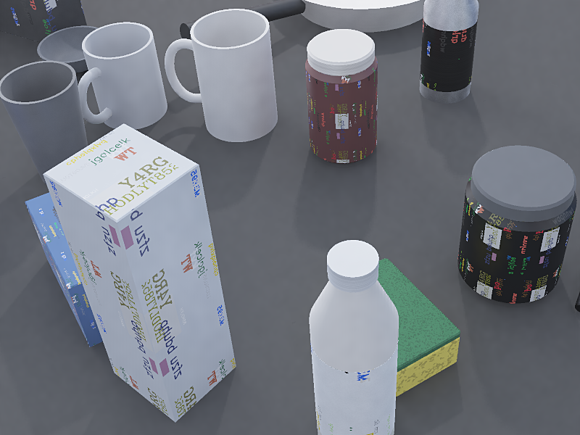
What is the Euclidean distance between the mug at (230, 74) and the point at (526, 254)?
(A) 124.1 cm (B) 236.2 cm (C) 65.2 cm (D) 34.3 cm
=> D
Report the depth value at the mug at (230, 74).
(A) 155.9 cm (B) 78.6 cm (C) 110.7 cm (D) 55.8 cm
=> B
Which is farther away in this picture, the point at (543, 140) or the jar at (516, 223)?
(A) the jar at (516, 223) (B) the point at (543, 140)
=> B
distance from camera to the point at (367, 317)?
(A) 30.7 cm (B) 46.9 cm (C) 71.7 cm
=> B
